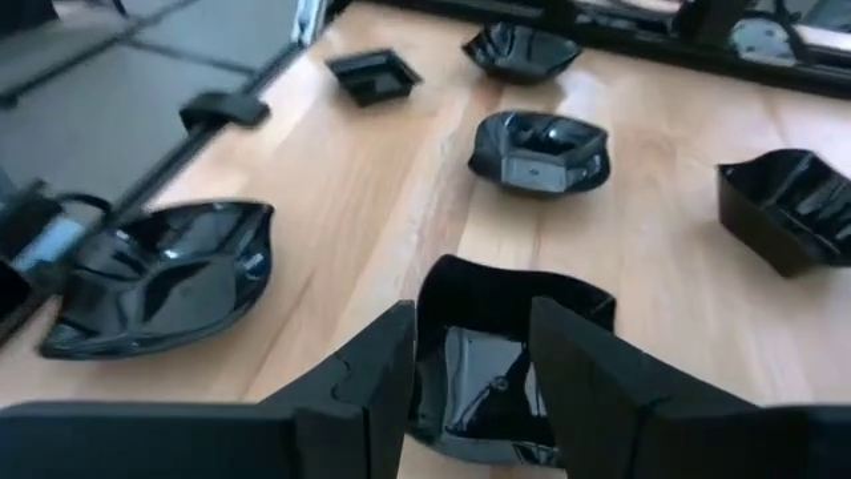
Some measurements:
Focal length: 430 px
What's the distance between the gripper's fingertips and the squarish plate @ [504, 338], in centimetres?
10.5

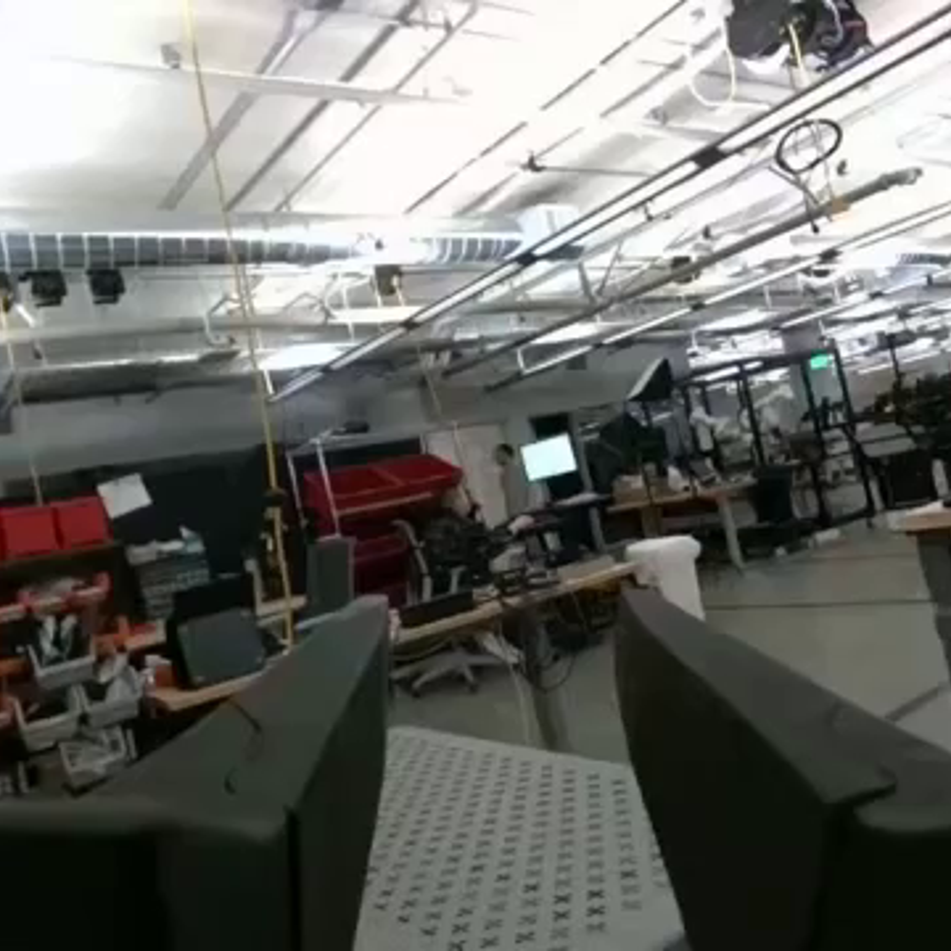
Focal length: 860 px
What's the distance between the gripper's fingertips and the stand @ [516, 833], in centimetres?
27.2

